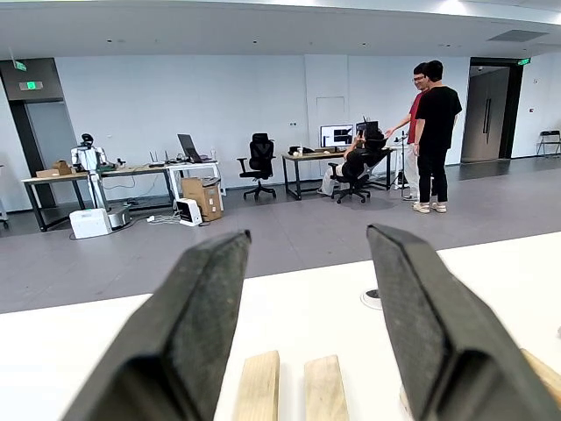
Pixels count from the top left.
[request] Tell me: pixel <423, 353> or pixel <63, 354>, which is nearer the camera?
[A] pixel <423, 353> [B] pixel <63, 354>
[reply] A
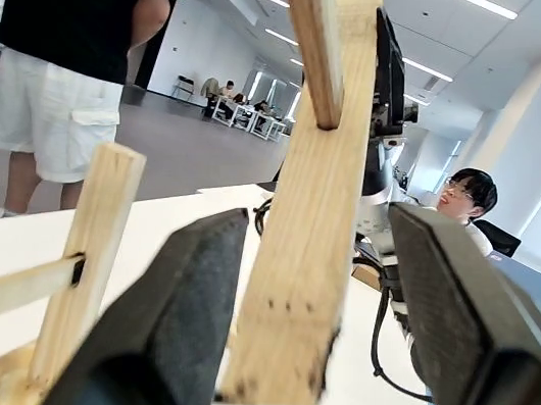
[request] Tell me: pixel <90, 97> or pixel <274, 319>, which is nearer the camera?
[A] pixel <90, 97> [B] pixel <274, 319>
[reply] B
